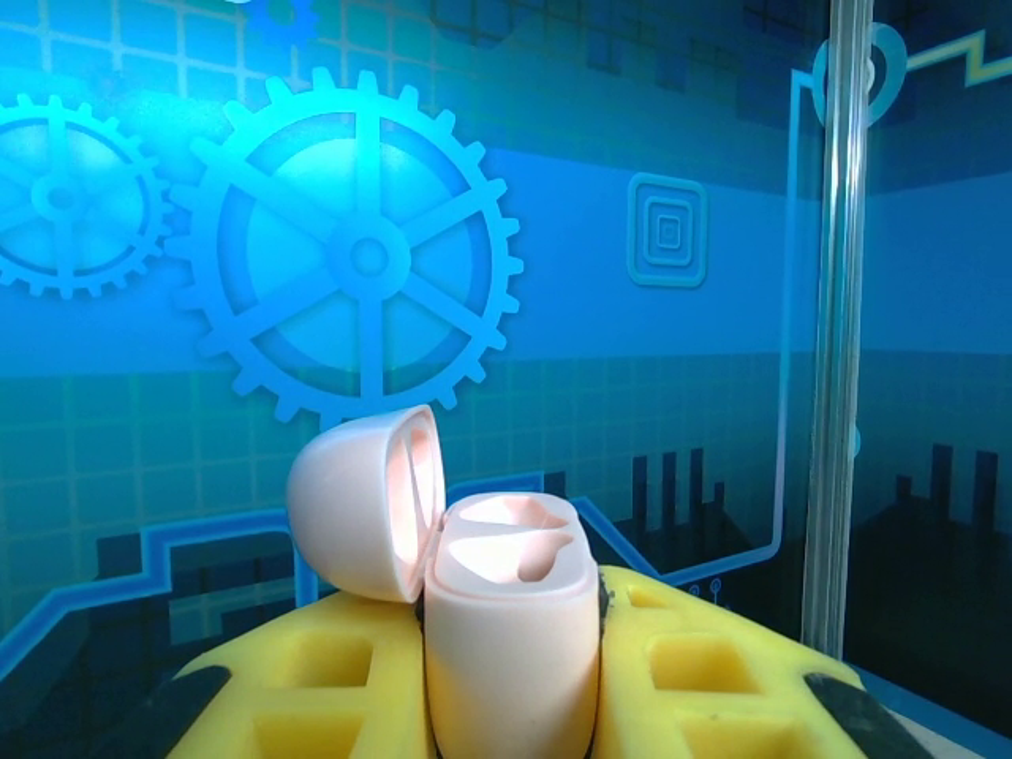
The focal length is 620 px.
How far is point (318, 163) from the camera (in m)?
0.473
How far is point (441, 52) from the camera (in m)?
0.516
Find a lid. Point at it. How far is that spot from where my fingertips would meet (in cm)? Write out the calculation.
Where the fingertips would meet: pixel (514, 604), depth ≈ 9.3 cm
Lid: pixel (367, 503), depth ≈ 6.9 cm
Ahead = object depth - fingertip depth = 6.9 - 9.3 = -2.4 cm
Right of the fingertips ≈ -1.7 cm
Down from the fingertips ≈ -2.0 cm
Straight-line distance = √(ahead² + right² + down²) = √((-2.4)² + (-1.7)² + (-2.0)²) = 3.6 cm
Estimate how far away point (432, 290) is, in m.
0.528
